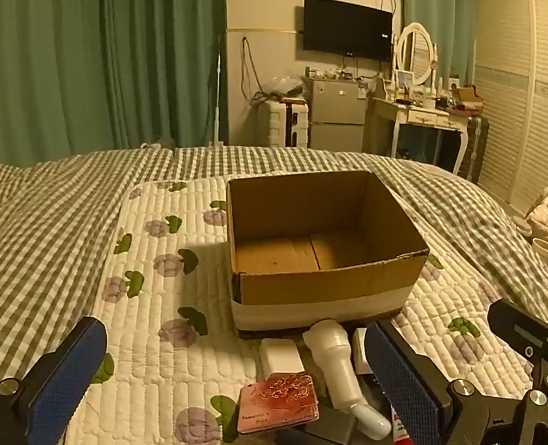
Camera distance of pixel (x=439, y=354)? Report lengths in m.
~0.3 m.
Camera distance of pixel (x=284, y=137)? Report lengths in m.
~2.0 m.
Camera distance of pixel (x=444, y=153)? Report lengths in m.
~2.5 m.
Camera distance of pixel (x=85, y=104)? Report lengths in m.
~1.7 m.
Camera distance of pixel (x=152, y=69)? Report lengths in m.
~2.1 m.
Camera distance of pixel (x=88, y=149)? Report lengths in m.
~1.7 m.
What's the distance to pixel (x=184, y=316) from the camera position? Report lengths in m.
~0.4 m.
